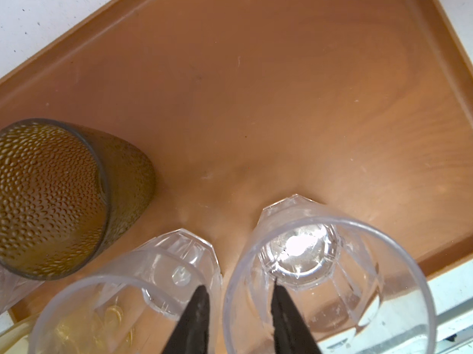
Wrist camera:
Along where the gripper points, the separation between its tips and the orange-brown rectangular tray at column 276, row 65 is 0.134 metres.
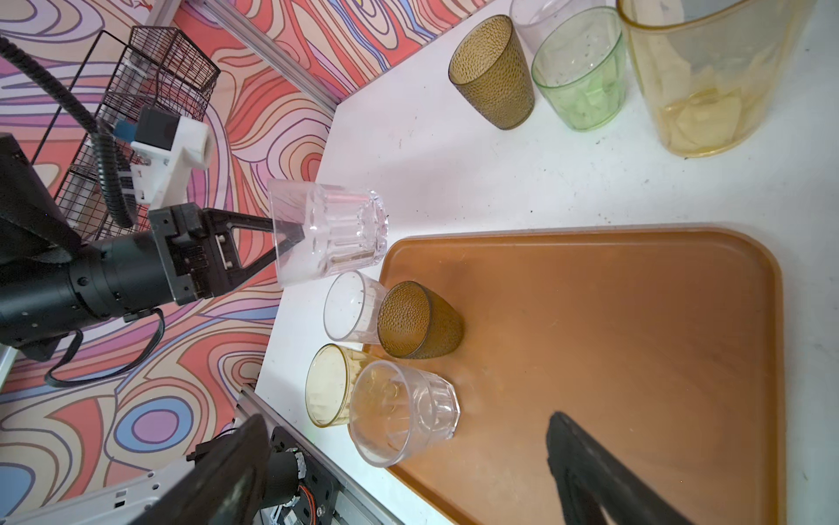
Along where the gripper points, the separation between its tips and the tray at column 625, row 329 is 0.125 metres.
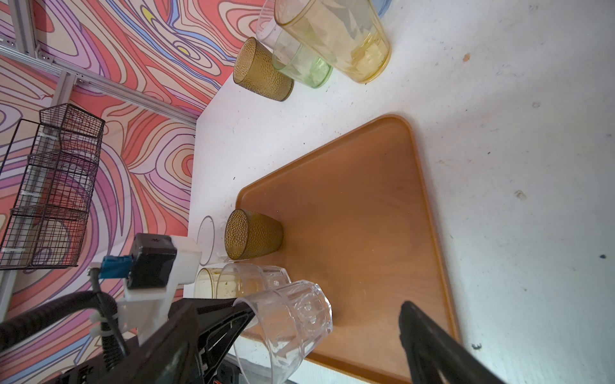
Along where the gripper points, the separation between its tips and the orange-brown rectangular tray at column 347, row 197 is 0.192 metres.
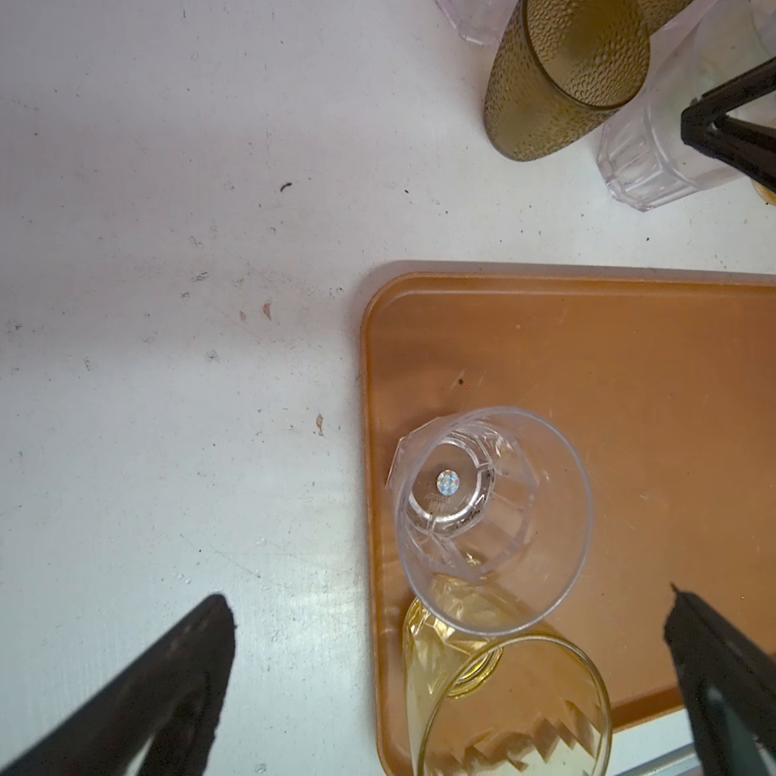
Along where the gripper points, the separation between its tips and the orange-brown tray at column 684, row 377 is 0.223 metres.
